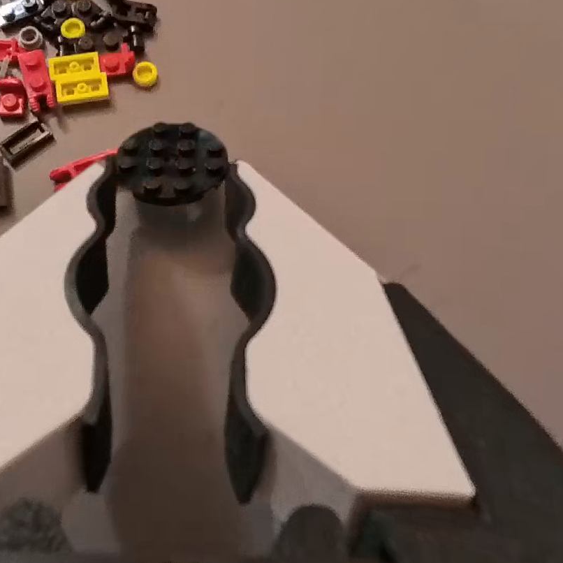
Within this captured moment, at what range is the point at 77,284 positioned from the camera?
0.296 ft

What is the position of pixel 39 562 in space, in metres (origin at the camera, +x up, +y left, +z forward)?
(-0.026, 0.023, 0.052)

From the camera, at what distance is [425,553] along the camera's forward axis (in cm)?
6.5

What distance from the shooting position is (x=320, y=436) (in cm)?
7.4

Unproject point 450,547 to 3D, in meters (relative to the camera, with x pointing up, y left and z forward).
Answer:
(-0.027, -0.016, 0.066)

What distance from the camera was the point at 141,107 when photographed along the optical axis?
0.553ft

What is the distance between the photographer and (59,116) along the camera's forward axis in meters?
0.163

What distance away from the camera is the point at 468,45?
192mm

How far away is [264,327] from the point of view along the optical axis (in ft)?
0.284

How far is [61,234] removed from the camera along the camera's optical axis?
96mm

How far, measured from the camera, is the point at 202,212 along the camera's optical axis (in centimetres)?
16.5
